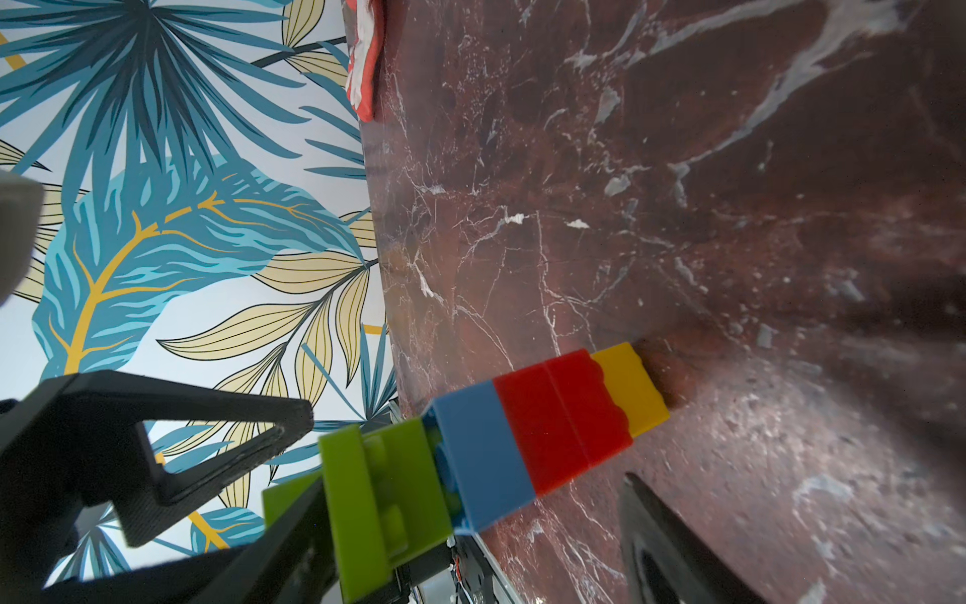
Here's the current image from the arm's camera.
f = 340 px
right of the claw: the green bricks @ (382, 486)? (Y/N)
N
